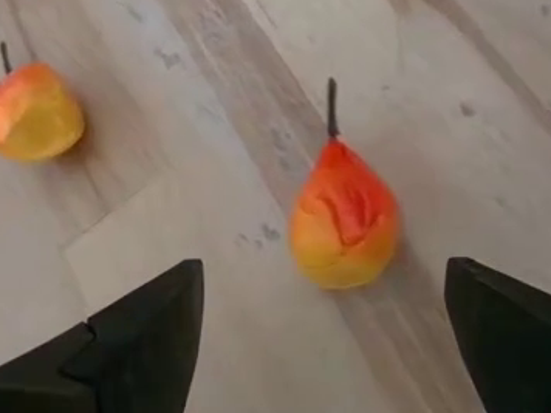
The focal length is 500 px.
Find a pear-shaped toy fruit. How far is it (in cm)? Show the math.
Location: (345, 211)
Edges: (310, 178), (396, 203)
Apparent size = √((396 − 310)² + (203 − 178)²) = 90 px
Physical size ≈ 2.1 cm
Depth = focal length × physical size ÷ apparent size = 500 × 2.1 ÷ 90 = 11.7 cm
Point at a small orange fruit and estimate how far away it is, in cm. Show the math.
Location: (30, 113)
Edges: (20, 159), (49, 66)
Apparent size = √((49 − 20)² + (159 − 66)²) = 97 px
Physical size ≈ 3.1 cm
Depth = focal length × physical size ÷ apparent size = 500 × 3.1 ÷ 97 = 16.0 cm
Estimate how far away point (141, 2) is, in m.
0.166
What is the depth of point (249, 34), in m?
0.151
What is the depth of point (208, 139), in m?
0.151
